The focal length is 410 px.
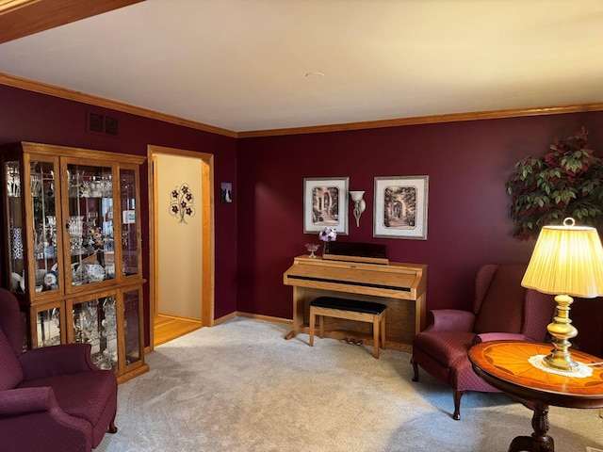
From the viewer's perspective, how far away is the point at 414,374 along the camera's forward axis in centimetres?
346

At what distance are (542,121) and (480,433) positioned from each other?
8.79 ft

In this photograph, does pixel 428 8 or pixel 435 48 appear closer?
pixel 428 8

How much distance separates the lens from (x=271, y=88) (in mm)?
3045

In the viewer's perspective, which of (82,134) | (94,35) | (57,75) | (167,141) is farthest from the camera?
(167,141)

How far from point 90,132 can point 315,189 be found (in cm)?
235

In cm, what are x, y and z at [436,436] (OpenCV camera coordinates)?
(87, 135, 260)

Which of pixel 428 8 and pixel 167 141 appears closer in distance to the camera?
pixel 428 8

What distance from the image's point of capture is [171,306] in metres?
5.30

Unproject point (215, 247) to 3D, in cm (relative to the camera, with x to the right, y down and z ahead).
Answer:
(-102, 25, 482)

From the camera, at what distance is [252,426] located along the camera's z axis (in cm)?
270

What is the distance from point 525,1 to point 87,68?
8.07 ft

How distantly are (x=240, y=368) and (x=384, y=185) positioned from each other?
2.32m

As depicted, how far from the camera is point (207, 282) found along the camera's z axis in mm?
4809

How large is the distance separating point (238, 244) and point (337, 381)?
2.38 meters

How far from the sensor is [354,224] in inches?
177

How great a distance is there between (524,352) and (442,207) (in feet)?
6.55

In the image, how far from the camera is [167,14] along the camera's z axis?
1801 mm

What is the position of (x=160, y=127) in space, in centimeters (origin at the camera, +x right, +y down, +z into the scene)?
(-140, -98, 403)

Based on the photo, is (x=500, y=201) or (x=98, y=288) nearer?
(x=98, y=288)

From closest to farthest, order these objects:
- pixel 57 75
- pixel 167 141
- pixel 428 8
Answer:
pixel 428 8 < pixel 57 75 < pixel 167 141

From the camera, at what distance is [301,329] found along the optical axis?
4648 mm

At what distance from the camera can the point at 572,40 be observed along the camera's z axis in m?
2.10
